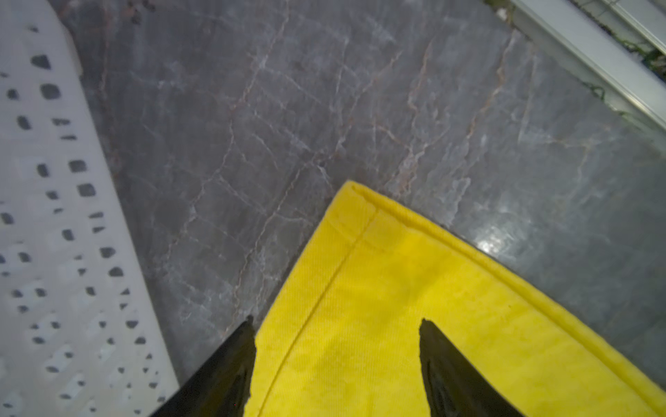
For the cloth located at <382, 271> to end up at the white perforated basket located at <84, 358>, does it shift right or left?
Left.
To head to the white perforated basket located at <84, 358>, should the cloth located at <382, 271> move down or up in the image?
Down.
